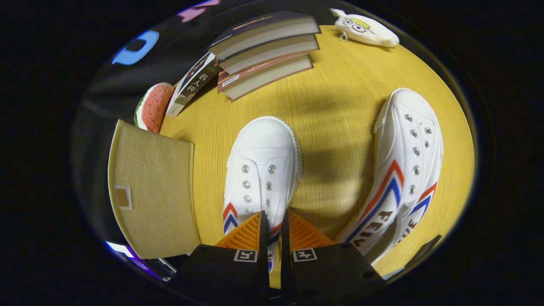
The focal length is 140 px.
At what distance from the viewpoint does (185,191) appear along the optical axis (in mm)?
230

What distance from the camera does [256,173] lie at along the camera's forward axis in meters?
0.15

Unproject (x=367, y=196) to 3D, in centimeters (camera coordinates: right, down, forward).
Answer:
(10.6, 5.1, 13.0)

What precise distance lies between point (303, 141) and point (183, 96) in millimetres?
338

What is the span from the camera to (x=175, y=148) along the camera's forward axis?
0.22m

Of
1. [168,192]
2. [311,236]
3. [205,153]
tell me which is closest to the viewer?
[311,236]

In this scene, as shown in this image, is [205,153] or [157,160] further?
[205,153]

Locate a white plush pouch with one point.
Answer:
(366, 29)

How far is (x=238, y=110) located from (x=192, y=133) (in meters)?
0.14

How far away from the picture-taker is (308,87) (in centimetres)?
18.5

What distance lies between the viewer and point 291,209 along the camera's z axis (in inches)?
6.56

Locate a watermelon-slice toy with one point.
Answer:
[154, 106]

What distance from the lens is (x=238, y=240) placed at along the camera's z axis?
0.09 m

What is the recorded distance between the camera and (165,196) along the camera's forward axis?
0.592ft

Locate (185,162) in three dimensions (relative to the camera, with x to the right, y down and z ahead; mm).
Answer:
(-184, 9, 243)

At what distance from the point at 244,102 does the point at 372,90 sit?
0.713ft

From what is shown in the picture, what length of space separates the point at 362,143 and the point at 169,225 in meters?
0.34

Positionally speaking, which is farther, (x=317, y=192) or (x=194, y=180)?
(x=194, y=180)

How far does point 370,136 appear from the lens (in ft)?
0.46

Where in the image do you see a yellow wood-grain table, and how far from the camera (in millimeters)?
(340, 85), 166 millimeters
